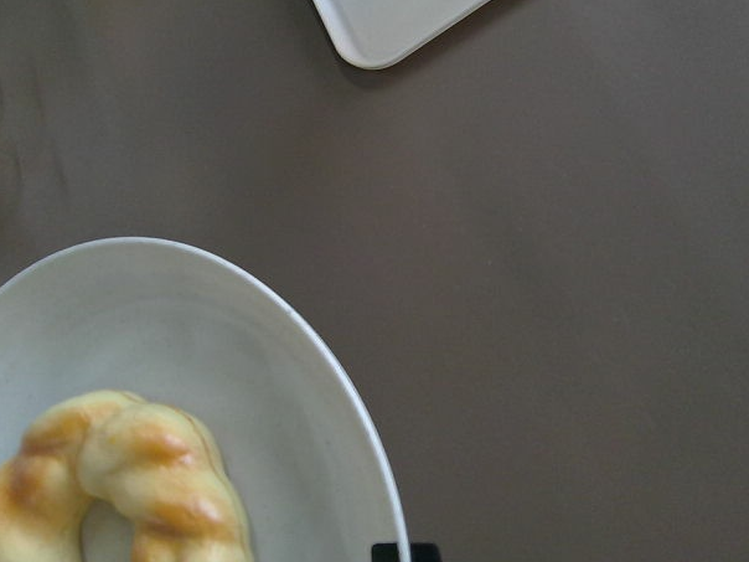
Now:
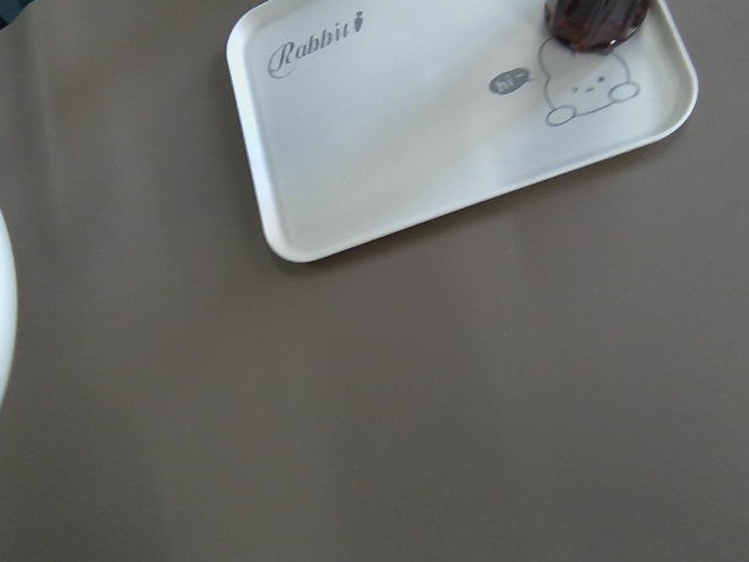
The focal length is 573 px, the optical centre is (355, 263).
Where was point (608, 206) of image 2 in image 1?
out of view
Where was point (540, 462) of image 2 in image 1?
[694, 212]
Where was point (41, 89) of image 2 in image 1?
[72, 0]
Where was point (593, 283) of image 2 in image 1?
[719, 2]
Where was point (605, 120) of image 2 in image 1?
out of view
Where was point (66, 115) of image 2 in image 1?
[101, 16]
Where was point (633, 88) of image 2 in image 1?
out of view
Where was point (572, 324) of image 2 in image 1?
[703, 53]
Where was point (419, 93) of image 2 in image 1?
out of view
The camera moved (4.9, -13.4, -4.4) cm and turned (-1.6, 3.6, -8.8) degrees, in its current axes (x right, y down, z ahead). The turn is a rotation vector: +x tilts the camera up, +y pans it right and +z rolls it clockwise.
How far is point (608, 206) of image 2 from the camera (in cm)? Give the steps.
In image 1: out of view, so can't triangulate
Estimated depth ≈ 37.0 cm
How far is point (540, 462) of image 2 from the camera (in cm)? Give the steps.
In image 1: (694, 212)
Lens distortion: small
Corrected for the turn = (694, 212) rotated by (1.6, -3.6, 8.8) degrees = (653, 246)
Disparity in y = 246 - 462 = -216 px
Pixels from centre = 246 - 263 = -17 px
Depth = (focal length * move down - pixels from centre * move ahead) / disparity = (573 * (-13.4) - (-17) * (-4.4)) / (-216) = (-7678.2 - 74.8) / (-216) = -7753 / (-216) = 35.9 cm
